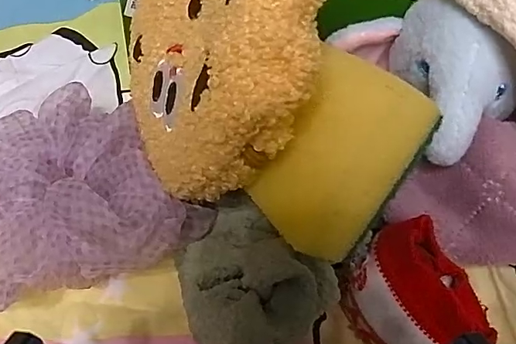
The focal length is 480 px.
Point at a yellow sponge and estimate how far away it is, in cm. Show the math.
Position in the image: (345, 168)
Edges: (288, 242), (387, 72)
Apparent size = √((387 − 288)² + (242 − 72)²) = 197 px
Actual size ≈ 6.5 cm
Depth = focal length × actual size ÷ apparent size = 480 × 6.5 ÷ 197 = 15.8 cm
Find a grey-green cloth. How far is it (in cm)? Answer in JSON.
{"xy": [251, 300], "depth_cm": 16.2}
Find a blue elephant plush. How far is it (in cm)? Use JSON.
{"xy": [460, 82], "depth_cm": 16.7}
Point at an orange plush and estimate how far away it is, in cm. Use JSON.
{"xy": [228, 36], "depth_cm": 12.7}
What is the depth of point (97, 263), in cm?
16.3
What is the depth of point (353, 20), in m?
0.22
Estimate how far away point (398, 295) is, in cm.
16.1
